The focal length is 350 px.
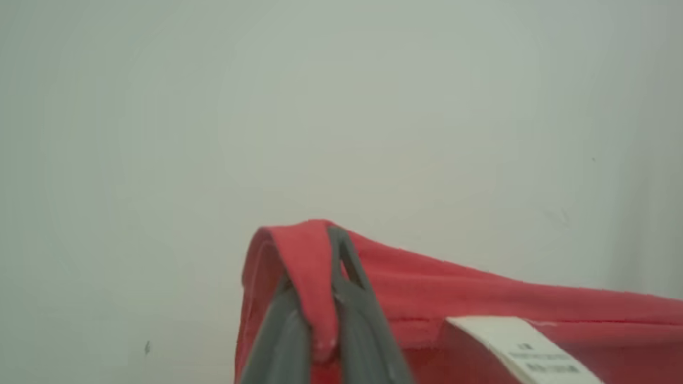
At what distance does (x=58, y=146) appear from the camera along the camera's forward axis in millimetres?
248

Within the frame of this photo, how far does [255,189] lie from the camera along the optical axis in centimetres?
29.6

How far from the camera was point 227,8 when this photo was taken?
1.203ft

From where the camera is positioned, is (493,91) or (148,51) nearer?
(148,51)

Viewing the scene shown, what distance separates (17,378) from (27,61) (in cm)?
29.1

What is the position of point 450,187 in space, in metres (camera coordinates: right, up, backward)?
(0.120, 0.004, -0.393)

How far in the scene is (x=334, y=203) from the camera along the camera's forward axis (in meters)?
0.326

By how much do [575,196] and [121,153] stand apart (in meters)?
0.573

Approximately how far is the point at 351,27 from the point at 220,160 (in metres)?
0.205

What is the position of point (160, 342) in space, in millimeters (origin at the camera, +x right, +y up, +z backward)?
(-141, -117, -244)

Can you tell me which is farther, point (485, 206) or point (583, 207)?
point (583, 207)

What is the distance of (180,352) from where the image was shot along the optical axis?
250mm

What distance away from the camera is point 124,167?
25.9 centimetres

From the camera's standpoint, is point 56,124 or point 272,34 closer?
point 56,124

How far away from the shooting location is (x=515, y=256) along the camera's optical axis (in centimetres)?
44.0

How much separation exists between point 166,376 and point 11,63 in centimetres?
33.2

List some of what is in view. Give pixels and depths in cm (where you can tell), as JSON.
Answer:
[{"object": "white label", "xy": [528, 363]}, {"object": "plain pale wall", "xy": [138, 101], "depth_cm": 29.1}]

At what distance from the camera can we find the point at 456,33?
0.415m
